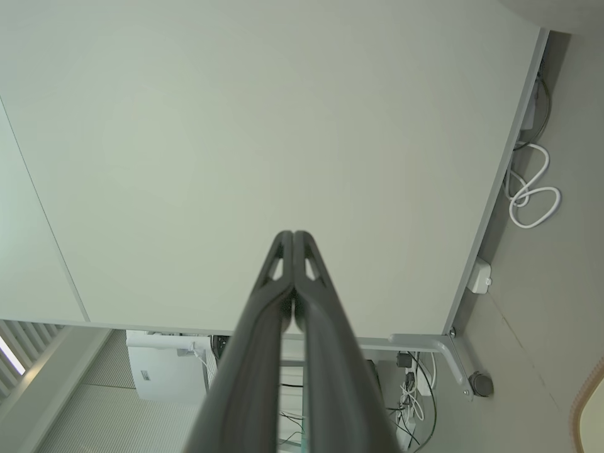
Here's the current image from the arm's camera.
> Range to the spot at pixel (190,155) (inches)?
27.6
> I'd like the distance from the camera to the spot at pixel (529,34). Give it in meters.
0.569
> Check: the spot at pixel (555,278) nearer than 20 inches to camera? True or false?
False.
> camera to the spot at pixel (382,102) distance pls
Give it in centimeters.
63.9
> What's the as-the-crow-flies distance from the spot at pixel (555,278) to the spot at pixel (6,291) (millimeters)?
1495
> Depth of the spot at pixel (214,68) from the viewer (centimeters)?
61.2
